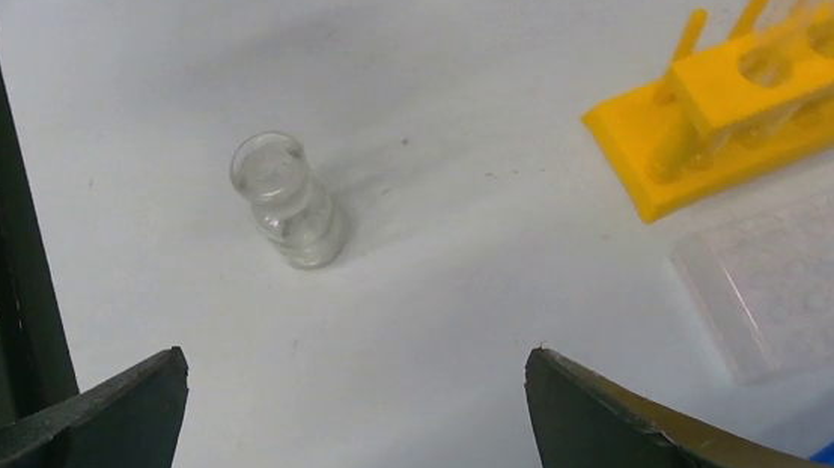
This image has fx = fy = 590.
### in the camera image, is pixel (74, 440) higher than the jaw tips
no

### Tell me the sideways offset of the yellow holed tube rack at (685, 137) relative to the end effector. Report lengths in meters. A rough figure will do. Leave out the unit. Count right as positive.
+0.16

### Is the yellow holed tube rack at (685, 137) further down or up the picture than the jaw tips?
up

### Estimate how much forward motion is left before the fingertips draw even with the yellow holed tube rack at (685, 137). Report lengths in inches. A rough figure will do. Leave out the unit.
6

